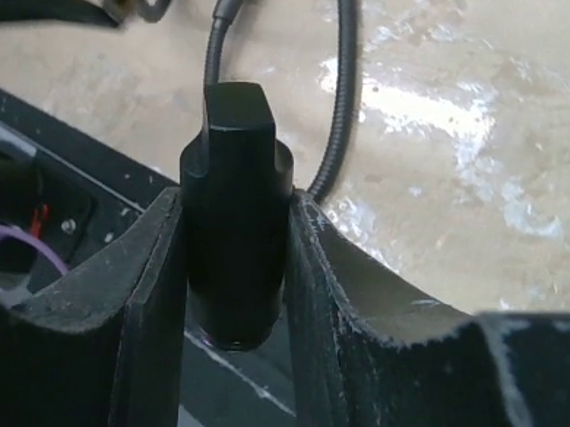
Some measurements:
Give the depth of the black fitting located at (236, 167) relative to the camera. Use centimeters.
11.7 centimeters.

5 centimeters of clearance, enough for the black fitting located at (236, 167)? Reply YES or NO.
YES.

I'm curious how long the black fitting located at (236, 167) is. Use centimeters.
6.5 centimeters.

